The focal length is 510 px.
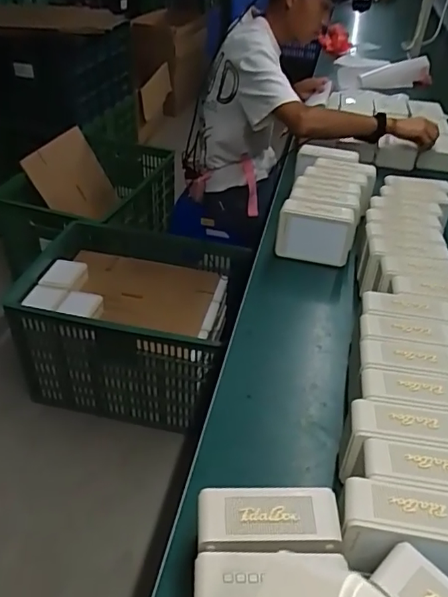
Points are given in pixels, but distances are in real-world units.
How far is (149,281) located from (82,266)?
0.737 ft

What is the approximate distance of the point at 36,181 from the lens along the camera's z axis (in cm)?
229.4

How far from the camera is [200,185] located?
1759mm

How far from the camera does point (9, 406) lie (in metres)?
1.734

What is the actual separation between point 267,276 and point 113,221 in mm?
1088

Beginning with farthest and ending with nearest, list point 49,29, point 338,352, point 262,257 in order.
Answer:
point 49,29 > point 262,257 > point 338,352

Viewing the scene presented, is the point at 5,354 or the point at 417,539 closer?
the point at 417,539

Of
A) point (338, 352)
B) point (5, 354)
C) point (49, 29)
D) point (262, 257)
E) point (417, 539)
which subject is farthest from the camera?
point (49, 29)

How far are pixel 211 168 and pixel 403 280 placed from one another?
3.369 feet

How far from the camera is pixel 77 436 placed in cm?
165.7

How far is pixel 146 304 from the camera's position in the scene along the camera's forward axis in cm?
162.3

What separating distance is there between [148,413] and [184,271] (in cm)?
49.1

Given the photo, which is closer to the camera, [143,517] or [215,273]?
[143,517]

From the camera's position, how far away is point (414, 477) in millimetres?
532

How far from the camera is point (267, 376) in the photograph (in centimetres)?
77.3

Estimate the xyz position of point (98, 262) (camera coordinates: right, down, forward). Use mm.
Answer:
(-425, -124, 1743)

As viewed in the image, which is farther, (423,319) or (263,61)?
(263,61)

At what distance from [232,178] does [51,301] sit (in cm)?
69.5

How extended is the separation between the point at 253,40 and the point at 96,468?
52.09 inches

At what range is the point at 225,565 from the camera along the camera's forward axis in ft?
1.502

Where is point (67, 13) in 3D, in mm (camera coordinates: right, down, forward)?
(-631, -1147, 2069)

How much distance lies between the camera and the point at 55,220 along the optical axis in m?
1.852

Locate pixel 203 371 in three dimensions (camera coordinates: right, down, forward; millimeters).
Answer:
(-58, 203, 1429)
